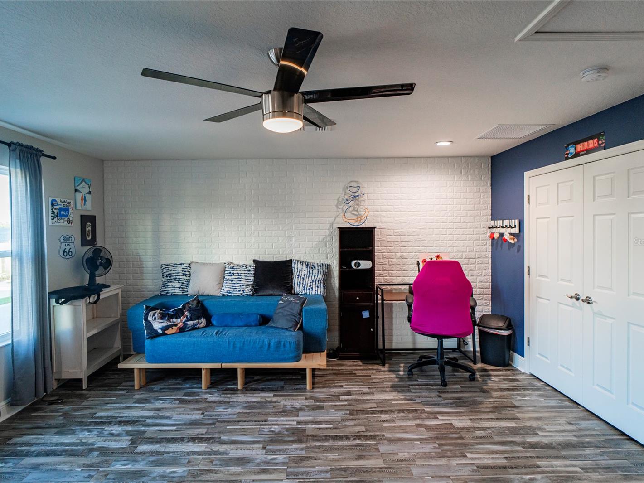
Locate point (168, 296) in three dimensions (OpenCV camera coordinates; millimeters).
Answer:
(-1937, 688, 4453)

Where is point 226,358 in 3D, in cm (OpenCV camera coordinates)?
(-96, 117, 356)

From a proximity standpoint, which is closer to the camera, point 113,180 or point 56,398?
point 56,398

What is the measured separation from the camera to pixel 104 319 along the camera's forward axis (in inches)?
163

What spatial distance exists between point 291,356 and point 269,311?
2.45ft

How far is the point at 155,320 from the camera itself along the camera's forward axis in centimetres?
359

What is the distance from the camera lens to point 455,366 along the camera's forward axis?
3810mm

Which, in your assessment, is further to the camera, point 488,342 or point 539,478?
point 488,342

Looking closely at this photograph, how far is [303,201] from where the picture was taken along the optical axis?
4.78 metres

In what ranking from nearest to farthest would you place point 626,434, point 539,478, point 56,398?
point 539,478 < point 626,434 < point 56,398

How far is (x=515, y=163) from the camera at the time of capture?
13.7 ft

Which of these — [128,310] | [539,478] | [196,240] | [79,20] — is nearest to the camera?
[79,20]

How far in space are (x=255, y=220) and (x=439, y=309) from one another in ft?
8.37

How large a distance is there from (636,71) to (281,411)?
3479 mm

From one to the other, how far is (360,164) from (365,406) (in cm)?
294

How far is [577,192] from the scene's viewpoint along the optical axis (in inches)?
126

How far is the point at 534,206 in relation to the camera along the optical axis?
3816 millimetres

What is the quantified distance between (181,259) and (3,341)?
203cm

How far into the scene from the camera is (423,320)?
3.63 metres

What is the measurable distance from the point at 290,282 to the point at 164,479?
8.48 ft

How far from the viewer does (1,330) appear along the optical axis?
303 centimetres

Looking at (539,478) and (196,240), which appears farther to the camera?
(196,240)

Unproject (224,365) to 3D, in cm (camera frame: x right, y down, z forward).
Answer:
(-97, 123, 353)
